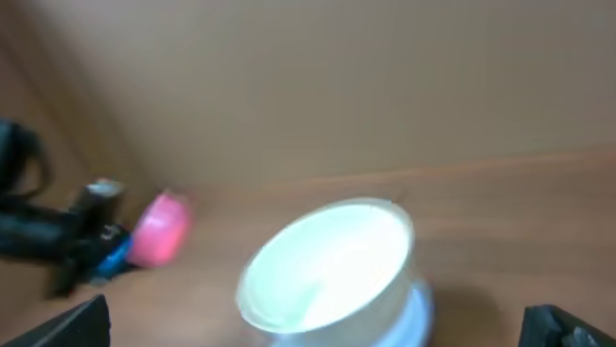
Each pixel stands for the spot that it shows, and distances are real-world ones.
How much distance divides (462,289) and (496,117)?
269 mm

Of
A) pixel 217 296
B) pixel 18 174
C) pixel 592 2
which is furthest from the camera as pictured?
pixel 217 296

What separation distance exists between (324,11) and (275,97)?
0.19 meters

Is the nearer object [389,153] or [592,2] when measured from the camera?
[592,2]

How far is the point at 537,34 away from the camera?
509 millimetres

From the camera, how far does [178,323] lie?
0.60 metres

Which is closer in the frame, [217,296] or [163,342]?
[163,342]

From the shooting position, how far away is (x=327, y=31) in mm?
646

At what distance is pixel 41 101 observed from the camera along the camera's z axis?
945mm

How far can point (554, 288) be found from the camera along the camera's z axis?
394mm

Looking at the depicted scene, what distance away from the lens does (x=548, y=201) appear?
493 millimetres

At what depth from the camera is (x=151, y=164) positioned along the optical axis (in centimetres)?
108.2

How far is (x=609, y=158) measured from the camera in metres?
0.51

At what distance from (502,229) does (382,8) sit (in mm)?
326

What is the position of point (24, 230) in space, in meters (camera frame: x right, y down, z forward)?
(-0.248, 0.050, 0.390)

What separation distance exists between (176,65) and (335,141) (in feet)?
1.15

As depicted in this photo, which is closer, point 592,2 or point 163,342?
point 592,2

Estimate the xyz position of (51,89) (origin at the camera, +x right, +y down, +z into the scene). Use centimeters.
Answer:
(-55.9, -18.4, 96.4)

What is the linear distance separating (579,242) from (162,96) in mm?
793

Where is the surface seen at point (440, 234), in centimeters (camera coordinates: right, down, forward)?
(16.2, 7.4, 52.7)

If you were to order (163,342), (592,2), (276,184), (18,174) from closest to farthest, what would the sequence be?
(18,174), (592,2), (163,342), (276,184)

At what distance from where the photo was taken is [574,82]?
1.704 feet

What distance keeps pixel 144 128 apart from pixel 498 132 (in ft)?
2.50
